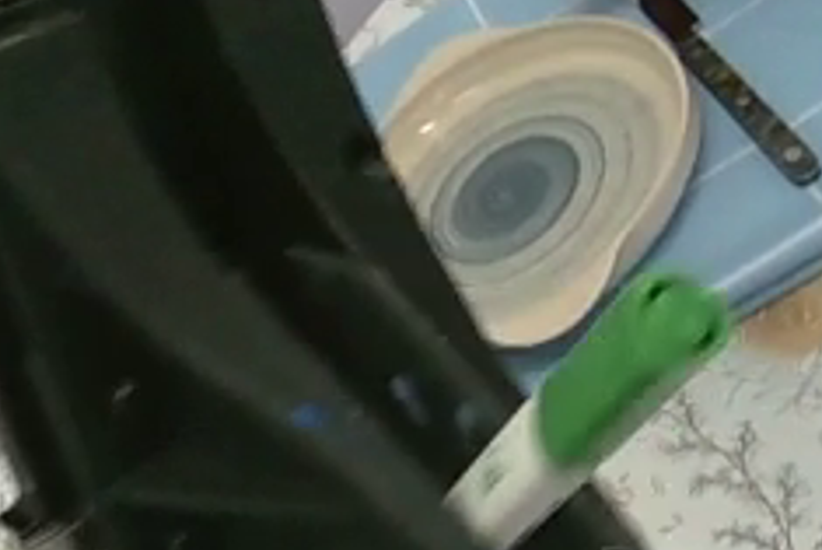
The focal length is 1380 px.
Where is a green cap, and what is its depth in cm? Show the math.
Location: (662, 327)
Edges: (589, 333), (661, 405)
Size in the image = √((661 - 589)² + (405 - 333)²) = 102 px
Physical size ≈ 1.1 cm
Depth = focal length × physical size / size in the image = 1380 × 1.1 / 102 = 14.9 cm
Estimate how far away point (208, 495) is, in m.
0.217
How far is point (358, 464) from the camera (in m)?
0.192
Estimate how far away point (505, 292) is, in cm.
60.1
